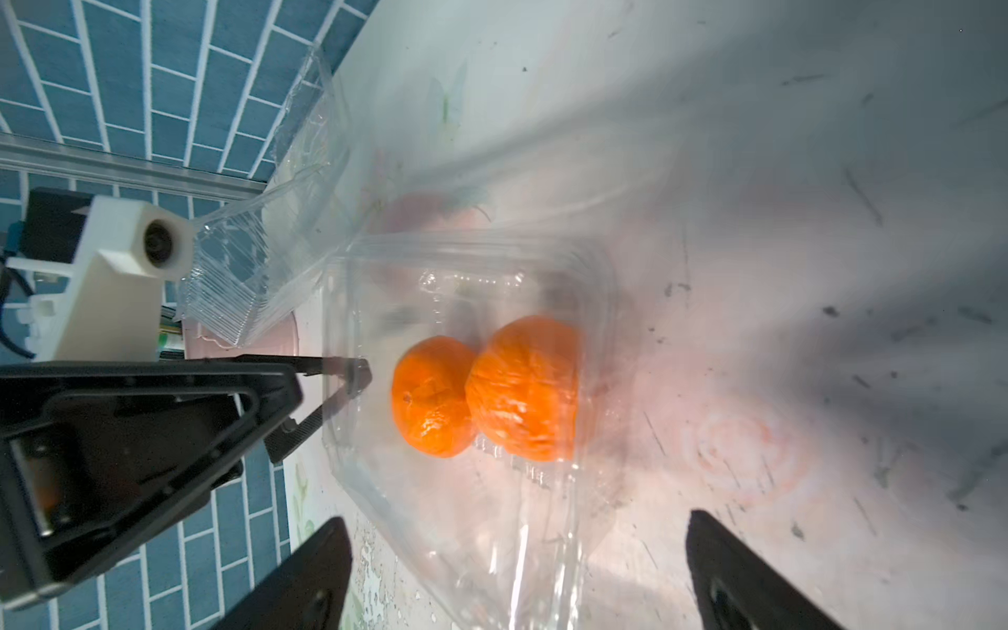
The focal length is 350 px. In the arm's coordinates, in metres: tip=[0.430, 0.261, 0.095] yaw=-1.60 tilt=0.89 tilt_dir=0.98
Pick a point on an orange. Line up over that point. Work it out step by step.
Orange: pixel (523, 377)
Where the gripper would land: (644, 451)
Offset right in the picture: about -0.032 m
Offset up in the picture: about 0.029 m
Picture right, in the arm's axes = (cos(yaw), sin(yaw)) = (cos(-1.60), sin(-1.60)) = (-0.029, -1.000)
Picture up, in the arm's axes = (-sin(yaw), cos(yaw)) = (1.000, -0.029)
Move = offset right * picture right + offset up * picture up = -0.032 * (-0.029, -1.000) + 0.029 * (1.000, -0.029) = (0.030, 0.031) m
Goal = tip + move = (0.430, 0.261) + (0.030, 0.031) = (0.460, 0.292) m
Distance to move = sqrt(0.030^2 + 0.031^2) = 0.043 m
Already lined up (within 0.02 m)? 0.043 >= 0.02, so no
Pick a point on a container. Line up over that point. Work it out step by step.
Container: pixel (488, 519)
Where the gripper would land: (644, 451)
Offset right in the picture: about -0.099 m
Offset up in the picture: about -0.068 m
Picture right, in the arm's axes = (cos(yaw), sin(yaw)) = (cos(-1.60), sin(-1.60)) = (-0.029, -1.000)
Picture up, in the arm's axes = (-sin(yaw), cos(yaw)) = (1.000, -0.029)
Move = offset right * picture right + offset up * picture up = -0.099 * (-0.029, -1.000) + (-0.068) * (1.000, -0.029) = (-0.065, 0.101) m
Goal = tip + move = (0.430, 0.261) + (-0.065, 0.101) = (0.365, 0.362) m
Distance to move = sqrt((-0.065)^2 + 0.101^2) = 0.120 m
Already lined up (within 0.02 m)? 0.120 >= 0.02, so no
